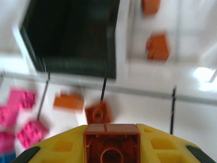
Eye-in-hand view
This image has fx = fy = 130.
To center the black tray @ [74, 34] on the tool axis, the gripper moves 6.2 cm to the left and 4.4 cm up.
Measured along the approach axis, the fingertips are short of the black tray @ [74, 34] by 18.0 cm.
